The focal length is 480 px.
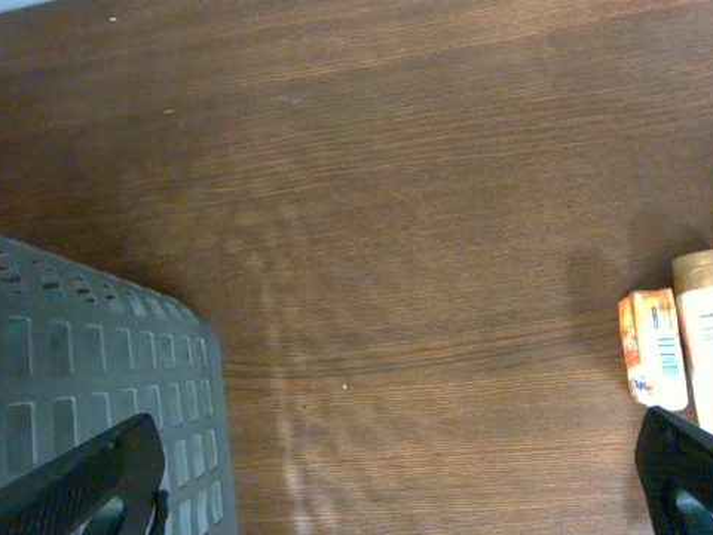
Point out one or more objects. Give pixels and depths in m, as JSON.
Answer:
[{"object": "grey plastic basket", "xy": [60, 370], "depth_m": 0.229}]

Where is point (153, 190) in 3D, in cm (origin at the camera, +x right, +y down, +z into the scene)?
(-18.8, -7.1, 46.9)

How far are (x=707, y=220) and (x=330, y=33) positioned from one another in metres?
0.36

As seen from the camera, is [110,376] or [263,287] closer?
[110,376]

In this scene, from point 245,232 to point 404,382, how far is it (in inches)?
7.51

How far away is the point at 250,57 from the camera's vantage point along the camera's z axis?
18.38 inches

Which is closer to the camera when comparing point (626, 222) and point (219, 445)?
point (626, 222)

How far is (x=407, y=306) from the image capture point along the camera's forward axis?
388 mm

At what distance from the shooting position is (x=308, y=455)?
389 millimetres

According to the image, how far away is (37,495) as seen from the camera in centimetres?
6.9

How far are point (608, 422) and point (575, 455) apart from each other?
0.03 meters

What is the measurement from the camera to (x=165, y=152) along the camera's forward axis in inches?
18.61

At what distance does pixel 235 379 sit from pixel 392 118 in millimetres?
261

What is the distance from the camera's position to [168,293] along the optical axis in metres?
0.45

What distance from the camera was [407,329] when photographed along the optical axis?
385 millimetres

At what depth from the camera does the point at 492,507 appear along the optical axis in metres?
0.35

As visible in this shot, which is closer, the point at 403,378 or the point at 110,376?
the point at 110,376

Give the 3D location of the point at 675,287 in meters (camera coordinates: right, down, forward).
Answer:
(0.224, 0.014, 0.318)
